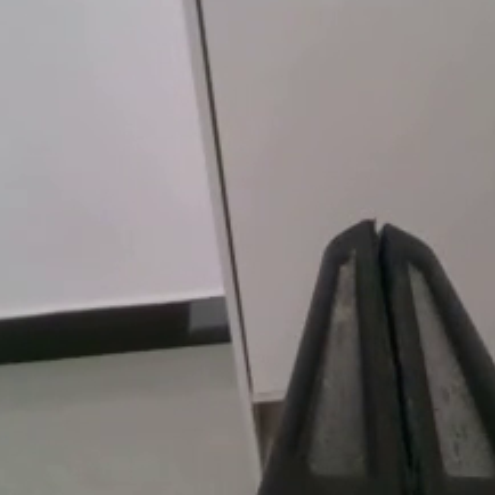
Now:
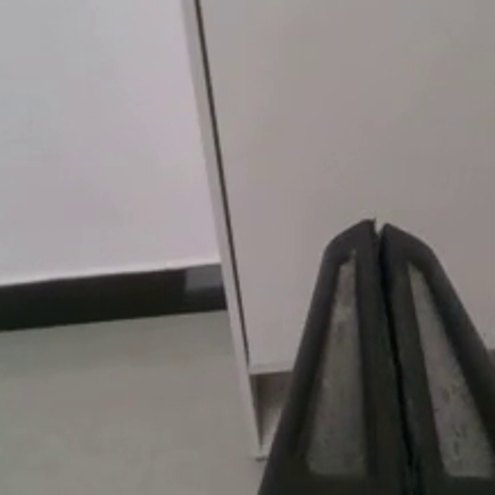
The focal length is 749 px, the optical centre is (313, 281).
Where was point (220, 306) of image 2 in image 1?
[223, 337]
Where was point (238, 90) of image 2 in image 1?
[242, 122]
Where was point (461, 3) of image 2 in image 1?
[455, 40]
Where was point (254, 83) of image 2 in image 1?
[257, 116]
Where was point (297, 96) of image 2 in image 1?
[299, 129]
